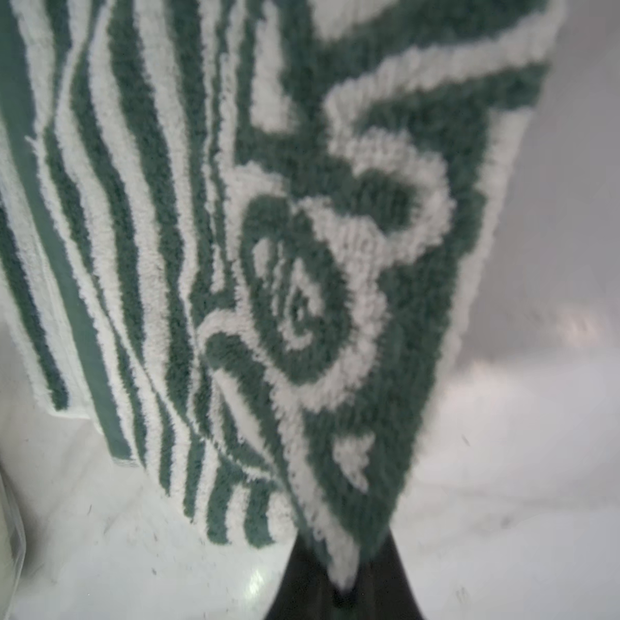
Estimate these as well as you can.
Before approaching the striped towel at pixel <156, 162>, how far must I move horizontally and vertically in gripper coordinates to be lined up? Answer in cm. 5 cm to the left and 8 cm up.
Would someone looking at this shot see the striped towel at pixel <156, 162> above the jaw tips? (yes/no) Yes.
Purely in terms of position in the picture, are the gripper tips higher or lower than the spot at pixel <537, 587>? Higher.
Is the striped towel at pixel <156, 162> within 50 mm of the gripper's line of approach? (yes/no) no
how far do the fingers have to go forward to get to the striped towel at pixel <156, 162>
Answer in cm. Approx. 4 cm.
